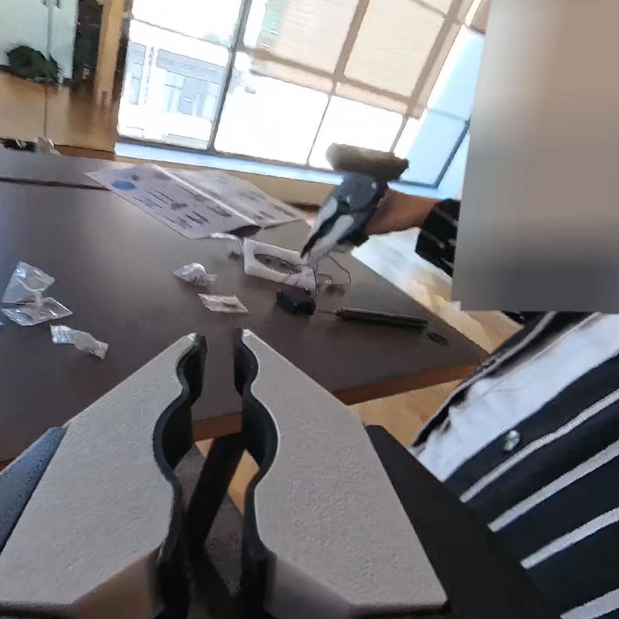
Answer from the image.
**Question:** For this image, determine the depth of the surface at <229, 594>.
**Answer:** 129.1 centimetres

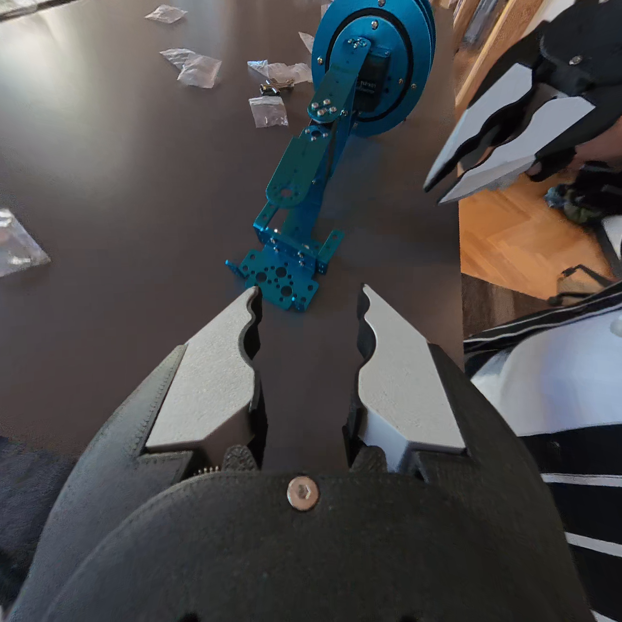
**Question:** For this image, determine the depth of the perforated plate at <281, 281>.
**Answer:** 18.7 centimetres

